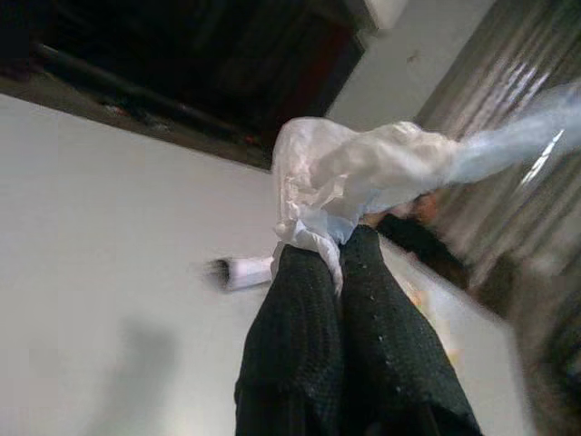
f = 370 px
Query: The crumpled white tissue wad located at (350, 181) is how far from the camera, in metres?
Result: It's about 0.089 m away.
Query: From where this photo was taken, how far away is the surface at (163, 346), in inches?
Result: I'd say 8.6 in.
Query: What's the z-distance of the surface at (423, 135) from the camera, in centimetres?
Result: Roughly 9.2 cm.
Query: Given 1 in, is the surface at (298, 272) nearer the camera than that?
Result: No
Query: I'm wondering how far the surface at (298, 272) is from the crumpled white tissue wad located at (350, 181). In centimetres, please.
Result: 3.0 cm or so.
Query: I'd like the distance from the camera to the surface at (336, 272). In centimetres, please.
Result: Around 7.4 cm.
